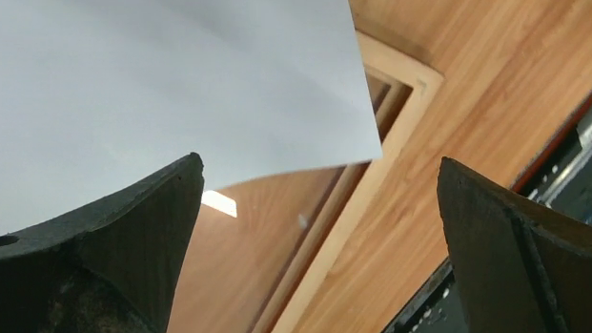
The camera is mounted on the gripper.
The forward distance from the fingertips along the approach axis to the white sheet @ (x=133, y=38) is 8.1 cm.
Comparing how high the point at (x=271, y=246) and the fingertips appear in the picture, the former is lower.
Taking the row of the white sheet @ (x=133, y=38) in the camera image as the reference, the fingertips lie below it.
